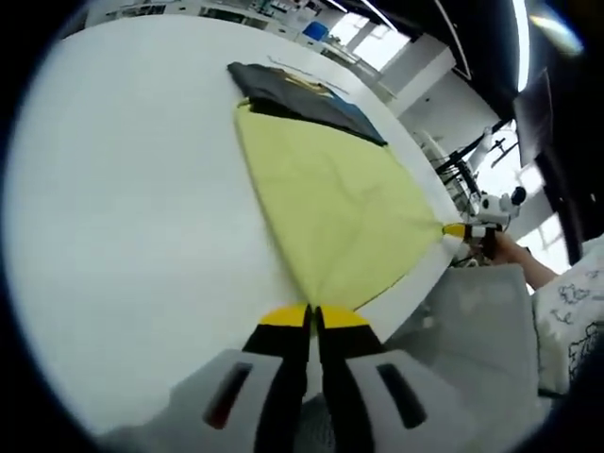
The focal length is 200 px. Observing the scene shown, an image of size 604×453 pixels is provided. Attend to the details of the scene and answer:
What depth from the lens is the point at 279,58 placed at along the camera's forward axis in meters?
0.401

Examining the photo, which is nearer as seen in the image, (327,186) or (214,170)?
(214,170)

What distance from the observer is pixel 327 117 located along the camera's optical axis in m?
0.306

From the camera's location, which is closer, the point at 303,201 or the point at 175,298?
the point at 175,298

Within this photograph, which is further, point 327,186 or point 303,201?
point 327,186

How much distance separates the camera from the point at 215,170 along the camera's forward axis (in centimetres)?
14.7

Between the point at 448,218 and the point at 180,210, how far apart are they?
0.641m

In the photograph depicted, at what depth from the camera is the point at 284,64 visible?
38.9 centimetres

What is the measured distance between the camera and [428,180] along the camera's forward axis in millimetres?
559

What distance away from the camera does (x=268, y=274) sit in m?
0.133

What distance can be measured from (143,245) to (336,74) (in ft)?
2.900

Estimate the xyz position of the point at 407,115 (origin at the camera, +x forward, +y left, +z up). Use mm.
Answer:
(4389, -2595, 2852)

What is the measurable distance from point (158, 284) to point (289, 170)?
0.494 ft

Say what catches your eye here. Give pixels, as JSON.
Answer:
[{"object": "white desk", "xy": [123, 208]}]

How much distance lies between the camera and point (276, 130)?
213mm

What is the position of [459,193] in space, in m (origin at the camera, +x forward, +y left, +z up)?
(1.714, -1.607, 0.294)

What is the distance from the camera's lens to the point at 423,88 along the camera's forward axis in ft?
10.974

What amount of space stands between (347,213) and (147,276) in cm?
18.3
